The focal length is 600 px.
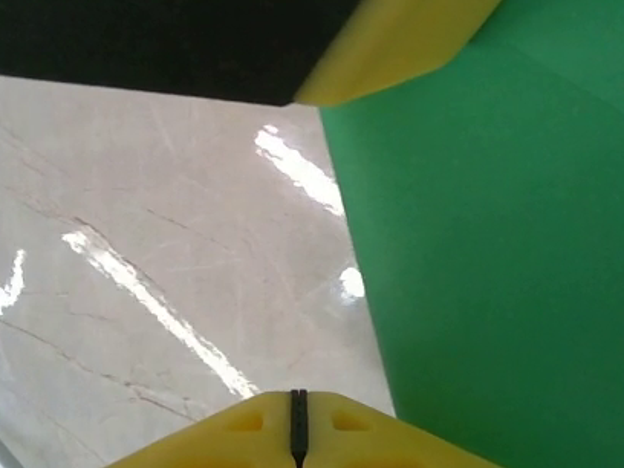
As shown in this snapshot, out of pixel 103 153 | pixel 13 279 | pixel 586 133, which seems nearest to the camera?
pixel 586 133

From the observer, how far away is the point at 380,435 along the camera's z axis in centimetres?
7.7

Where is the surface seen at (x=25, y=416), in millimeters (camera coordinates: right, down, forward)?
(-86, 55, 180)

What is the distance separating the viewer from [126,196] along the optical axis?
13.5 centimetres

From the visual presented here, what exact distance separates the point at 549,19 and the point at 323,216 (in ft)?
0.16

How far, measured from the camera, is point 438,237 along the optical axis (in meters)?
0.10

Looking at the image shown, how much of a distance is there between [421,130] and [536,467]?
5.7cm

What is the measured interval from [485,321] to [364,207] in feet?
0.09

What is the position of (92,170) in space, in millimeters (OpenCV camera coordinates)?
(-51, -15, 139)

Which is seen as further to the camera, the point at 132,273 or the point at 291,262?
the point at 132,273

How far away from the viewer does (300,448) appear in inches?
2.89

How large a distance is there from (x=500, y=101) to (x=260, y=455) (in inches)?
2.32

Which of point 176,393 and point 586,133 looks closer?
point 586,133

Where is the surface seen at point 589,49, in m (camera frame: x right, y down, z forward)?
(0.038, -0.025, 0.081)

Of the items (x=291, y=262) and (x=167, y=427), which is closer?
(x=291, y=262)

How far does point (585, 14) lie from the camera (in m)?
0.08

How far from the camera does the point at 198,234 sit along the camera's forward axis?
126 mm

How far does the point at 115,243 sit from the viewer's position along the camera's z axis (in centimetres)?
14.1

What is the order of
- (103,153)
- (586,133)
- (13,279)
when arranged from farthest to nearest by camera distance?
(13,279) → (103,153) → (586,133)

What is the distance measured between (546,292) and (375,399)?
39 mm

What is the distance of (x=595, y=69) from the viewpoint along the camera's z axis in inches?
3.19

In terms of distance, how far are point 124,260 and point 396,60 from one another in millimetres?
96

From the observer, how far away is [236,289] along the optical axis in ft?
0.41
